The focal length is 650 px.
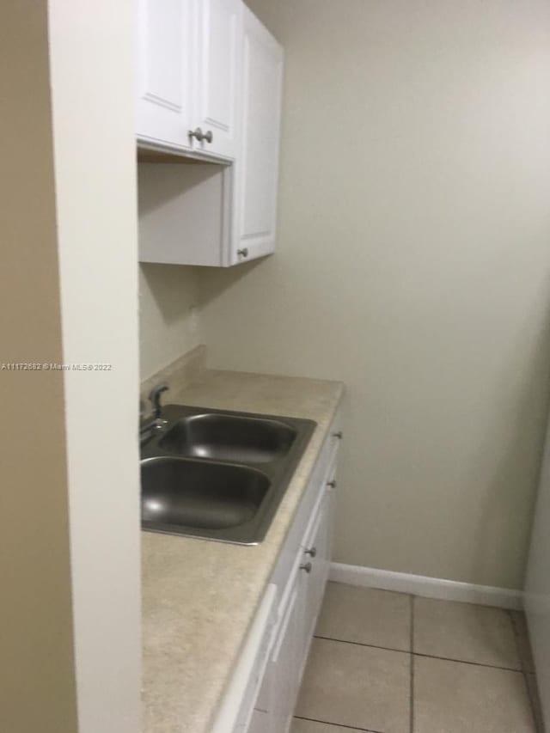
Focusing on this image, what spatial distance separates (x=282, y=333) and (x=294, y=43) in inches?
42.8

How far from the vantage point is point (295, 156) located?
248cm

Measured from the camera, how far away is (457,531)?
2705 millimetres

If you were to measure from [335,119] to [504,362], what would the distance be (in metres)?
1.12

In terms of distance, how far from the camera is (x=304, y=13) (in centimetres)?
234

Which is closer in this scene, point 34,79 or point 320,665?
point 34,79

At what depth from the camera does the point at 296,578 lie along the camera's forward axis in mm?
1792

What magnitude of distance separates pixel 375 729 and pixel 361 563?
0.79 m

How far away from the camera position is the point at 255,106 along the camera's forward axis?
208cm

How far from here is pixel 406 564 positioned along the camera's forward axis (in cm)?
279

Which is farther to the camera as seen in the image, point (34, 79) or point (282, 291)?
point (282, 291)

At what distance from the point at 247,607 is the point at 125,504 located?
64cm

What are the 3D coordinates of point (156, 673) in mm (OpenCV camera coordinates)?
(-188, 489, 1036)

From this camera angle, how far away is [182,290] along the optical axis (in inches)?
99.4

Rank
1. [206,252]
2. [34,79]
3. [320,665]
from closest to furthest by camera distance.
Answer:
1. [34,79]
2. [206,252]
3. [320,665]

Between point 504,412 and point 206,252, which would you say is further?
point 504,412

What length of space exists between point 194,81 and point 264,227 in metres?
0.86

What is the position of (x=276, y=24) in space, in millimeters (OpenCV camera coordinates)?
(5, -1250, 2375)

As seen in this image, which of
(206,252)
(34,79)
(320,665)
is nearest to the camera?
(34,79)

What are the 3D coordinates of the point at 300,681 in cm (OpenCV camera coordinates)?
(8, 104, 214)

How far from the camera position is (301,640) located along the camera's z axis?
6.66ft

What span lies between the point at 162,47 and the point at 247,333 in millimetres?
1445

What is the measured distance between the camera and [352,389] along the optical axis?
2.66 m
